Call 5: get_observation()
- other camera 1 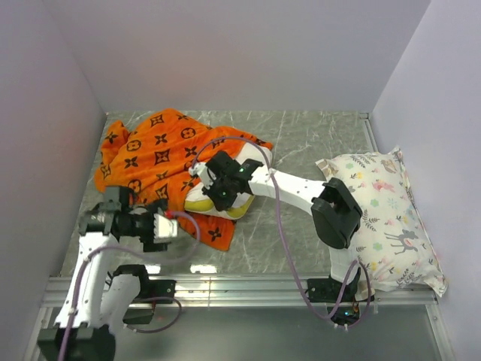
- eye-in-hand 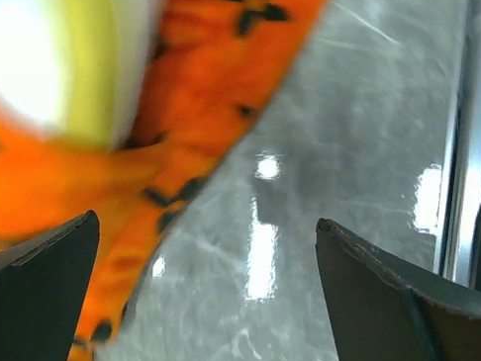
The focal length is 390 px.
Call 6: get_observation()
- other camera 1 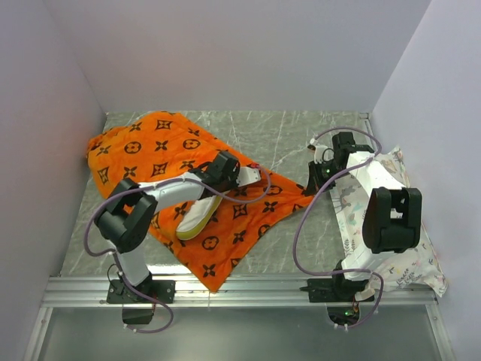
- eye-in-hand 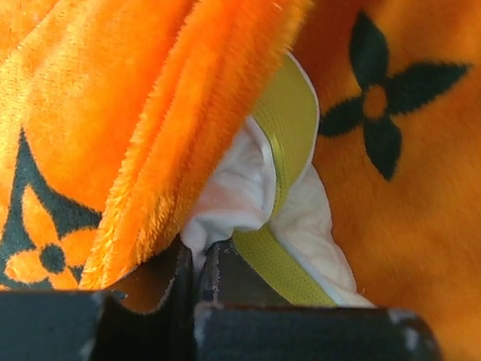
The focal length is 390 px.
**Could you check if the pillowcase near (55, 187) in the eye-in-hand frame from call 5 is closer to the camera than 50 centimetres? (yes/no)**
Yes.

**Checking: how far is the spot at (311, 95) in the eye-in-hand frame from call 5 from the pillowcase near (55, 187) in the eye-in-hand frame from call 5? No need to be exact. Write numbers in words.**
Seventeen centimetres.

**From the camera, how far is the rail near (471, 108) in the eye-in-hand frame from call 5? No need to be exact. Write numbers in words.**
Twenty-four centimetres.

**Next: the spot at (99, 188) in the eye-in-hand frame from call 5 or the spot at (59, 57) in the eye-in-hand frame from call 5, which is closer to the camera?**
The spot at (59, 57) in the eye-in-hand frame from call 5.

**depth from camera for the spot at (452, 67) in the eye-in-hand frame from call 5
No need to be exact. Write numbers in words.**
Twenty-four centimetres.

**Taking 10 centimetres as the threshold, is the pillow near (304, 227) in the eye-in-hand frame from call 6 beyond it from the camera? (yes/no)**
Yes.

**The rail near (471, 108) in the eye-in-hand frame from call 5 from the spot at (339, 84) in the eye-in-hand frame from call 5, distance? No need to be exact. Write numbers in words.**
Eight centimetres.

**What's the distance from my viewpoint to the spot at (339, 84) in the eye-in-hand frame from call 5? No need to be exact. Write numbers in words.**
Twenty-six centimetres.

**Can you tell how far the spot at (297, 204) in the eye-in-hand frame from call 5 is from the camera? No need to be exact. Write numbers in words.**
Twenty-seven centimetres.

